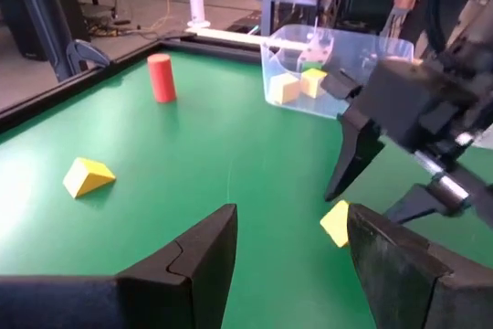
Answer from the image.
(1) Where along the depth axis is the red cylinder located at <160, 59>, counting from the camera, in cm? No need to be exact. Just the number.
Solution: 40
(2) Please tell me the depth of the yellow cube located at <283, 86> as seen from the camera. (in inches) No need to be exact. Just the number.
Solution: 16
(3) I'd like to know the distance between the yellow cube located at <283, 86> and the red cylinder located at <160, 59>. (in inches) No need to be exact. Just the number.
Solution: 7
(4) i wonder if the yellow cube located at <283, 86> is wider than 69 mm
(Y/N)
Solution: N
